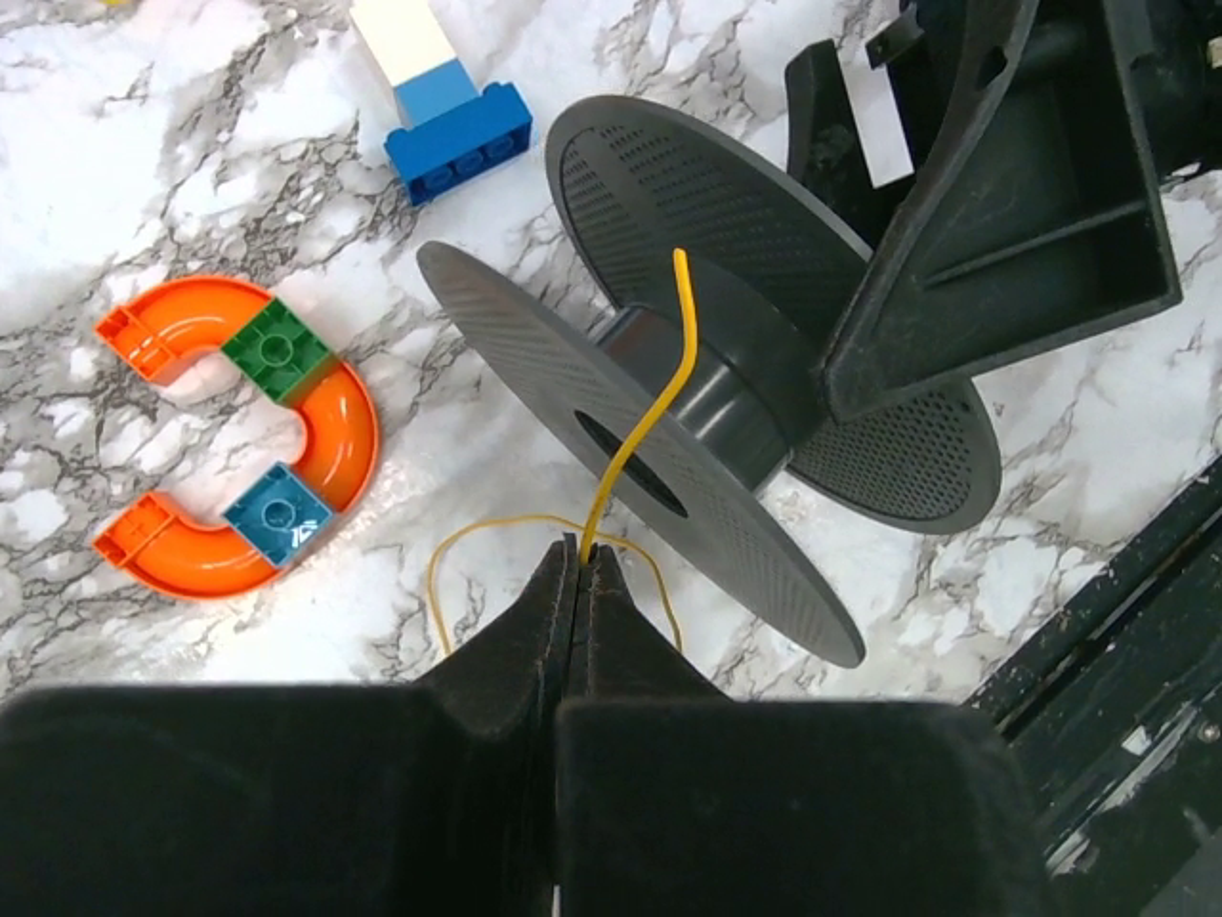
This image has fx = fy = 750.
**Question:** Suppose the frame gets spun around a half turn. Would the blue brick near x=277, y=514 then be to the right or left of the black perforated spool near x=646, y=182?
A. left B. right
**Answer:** B.

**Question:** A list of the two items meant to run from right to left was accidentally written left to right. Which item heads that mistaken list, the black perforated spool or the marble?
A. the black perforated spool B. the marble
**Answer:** B.

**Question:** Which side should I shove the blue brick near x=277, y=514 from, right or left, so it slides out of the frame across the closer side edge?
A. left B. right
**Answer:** B.

